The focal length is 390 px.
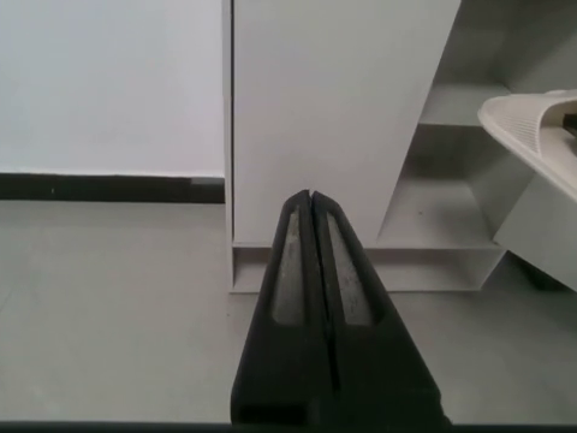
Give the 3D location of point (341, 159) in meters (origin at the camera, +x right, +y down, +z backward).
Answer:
(0.066, -0.072, -0.497)

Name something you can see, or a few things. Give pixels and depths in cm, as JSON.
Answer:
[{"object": "pale grey floor", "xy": [52, 313], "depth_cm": 59.6}]

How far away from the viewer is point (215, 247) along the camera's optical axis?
2.371 feet

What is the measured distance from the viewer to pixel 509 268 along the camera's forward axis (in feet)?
2.578

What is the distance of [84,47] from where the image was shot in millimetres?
599

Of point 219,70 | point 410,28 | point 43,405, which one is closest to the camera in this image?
point 410,28

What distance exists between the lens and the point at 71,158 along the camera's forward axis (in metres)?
0.711

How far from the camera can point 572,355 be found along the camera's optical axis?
667 millimetres

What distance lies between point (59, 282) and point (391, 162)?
561 mm

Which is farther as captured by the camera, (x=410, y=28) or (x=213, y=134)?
(x=213, y=134)

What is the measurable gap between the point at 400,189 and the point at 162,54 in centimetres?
46.3

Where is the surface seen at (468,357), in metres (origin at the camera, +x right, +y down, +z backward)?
(0.293, 0.232, -0.640)

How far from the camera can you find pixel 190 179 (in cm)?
76.1

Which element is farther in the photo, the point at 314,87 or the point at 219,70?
the point at 219,70

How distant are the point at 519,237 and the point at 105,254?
2.263 ft

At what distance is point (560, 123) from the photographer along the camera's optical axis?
35.6 cm

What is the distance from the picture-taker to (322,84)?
429mm

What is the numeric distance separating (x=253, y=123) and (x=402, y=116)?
17.7 cm
